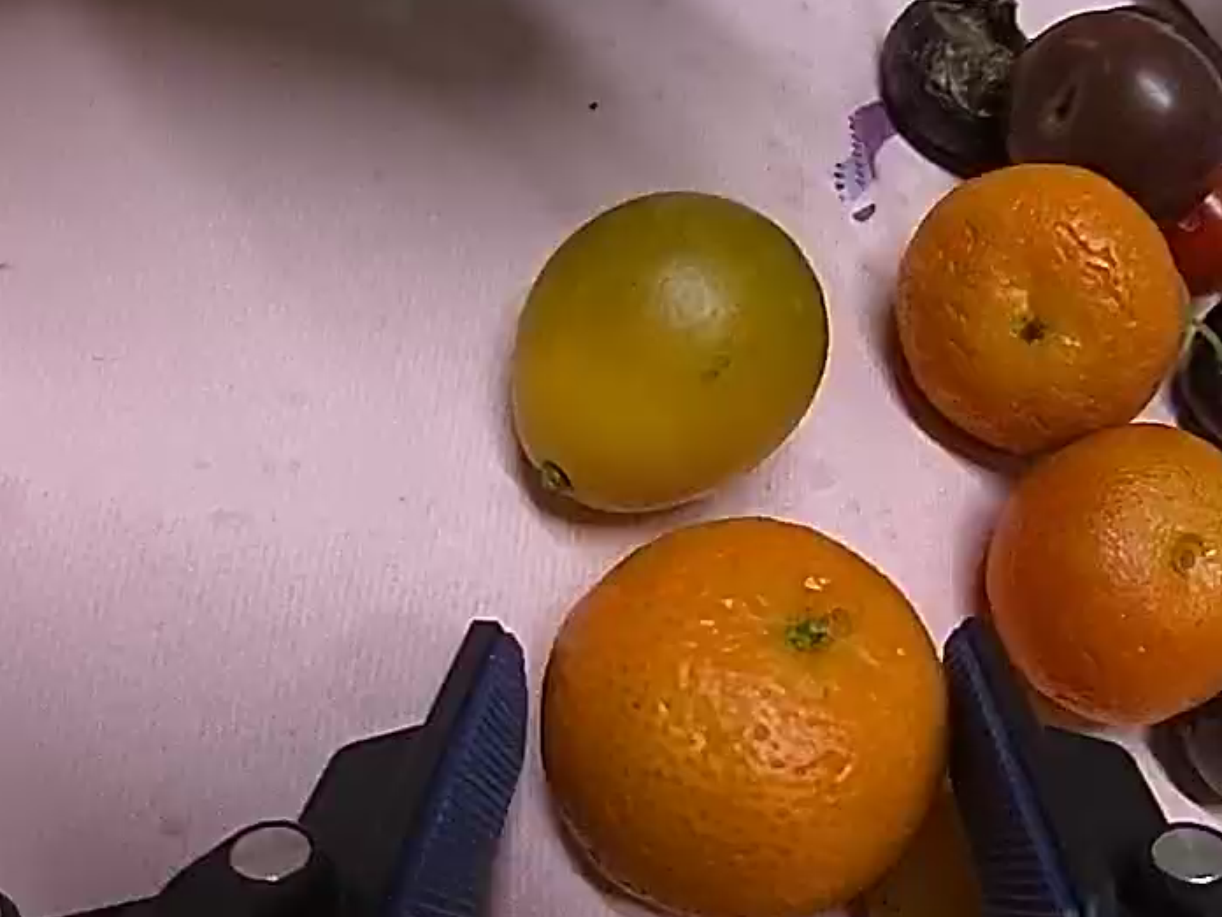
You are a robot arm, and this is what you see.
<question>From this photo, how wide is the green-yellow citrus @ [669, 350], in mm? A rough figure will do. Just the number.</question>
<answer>41</answer>
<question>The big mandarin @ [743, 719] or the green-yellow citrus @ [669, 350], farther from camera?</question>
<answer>green-yellow citrus</answer>
